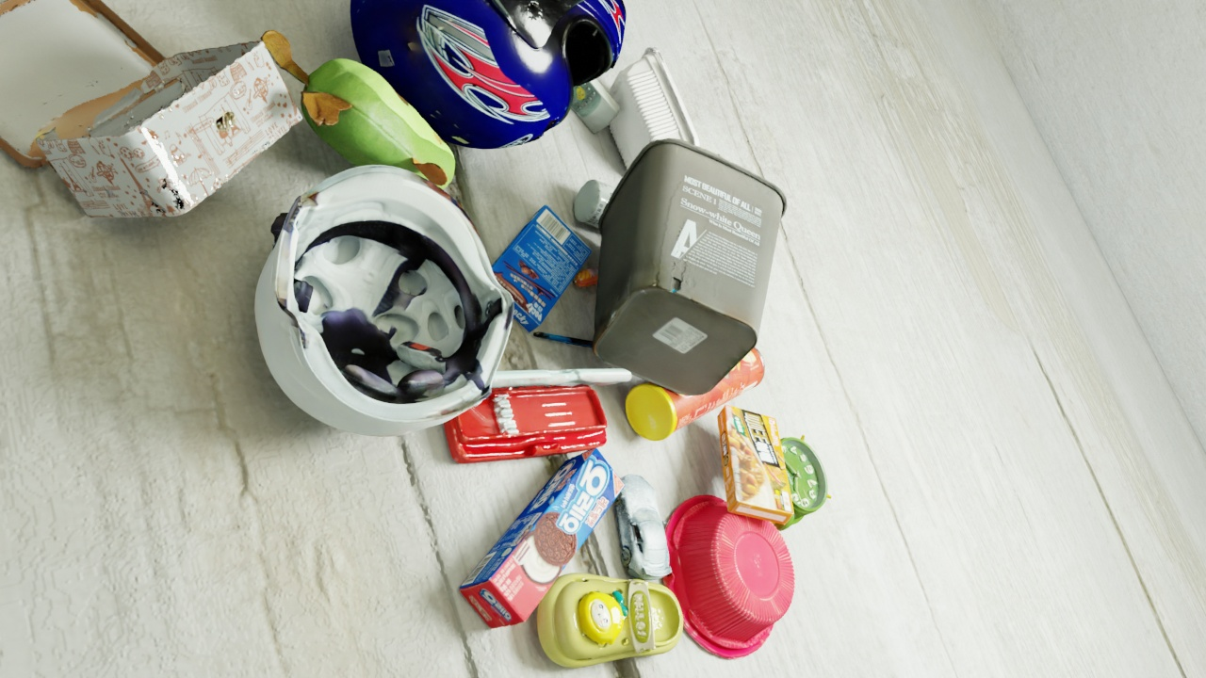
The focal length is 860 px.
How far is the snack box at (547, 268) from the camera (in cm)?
103.5
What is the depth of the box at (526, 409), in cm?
90.9
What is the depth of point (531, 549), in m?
0.846
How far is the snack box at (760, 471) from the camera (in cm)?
105.3
